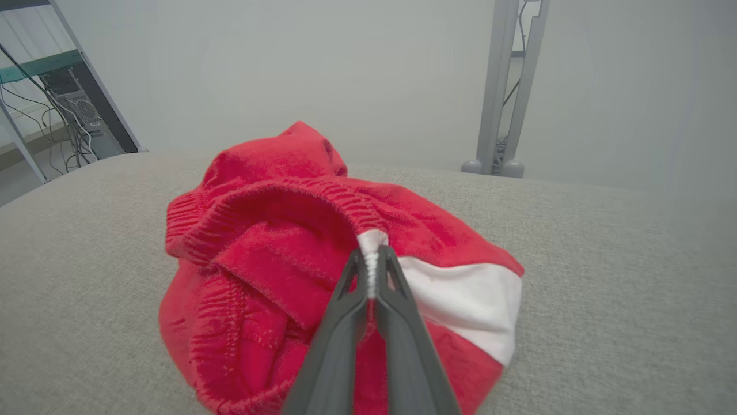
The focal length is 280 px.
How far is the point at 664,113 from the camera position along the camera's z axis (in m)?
0.41

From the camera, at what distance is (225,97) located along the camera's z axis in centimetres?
66.0

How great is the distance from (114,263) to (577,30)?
60.9 centimetres

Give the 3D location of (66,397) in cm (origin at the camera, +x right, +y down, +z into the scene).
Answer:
(-15.4, 9.8, 13.4)

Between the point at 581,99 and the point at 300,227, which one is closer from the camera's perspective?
the point at 300,227

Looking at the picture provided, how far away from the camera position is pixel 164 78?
682mm

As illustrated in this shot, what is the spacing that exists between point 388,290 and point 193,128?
2.800 feet

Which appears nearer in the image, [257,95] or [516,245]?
[516,245]

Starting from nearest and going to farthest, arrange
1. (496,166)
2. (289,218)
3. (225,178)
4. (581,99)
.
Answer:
1. (289,218)
2. (225,178)
3. (581,99)
4. (496,166)

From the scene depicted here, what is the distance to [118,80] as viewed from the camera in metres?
0.73

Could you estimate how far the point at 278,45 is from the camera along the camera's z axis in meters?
0.55

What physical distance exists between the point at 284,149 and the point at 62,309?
0.20m

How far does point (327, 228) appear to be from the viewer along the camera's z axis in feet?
0.36

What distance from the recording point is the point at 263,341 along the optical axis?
0.332ft

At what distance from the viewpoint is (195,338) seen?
9.5 centimetres

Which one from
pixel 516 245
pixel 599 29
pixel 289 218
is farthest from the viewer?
pixel 599 29

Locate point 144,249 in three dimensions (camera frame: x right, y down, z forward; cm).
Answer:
(-17.8, 3.5, 22.4)

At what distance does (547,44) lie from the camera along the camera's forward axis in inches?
16.59

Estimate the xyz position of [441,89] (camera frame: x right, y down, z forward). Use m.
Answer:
(0.132, -0.206, 0.503)

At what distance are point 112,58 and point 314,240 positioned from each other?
0.94 meters

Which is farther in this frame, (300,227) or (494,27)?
(494,27)

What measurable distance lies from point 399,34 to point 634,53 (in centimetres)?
34.4

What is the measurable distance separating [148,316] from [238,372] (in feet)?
0.39
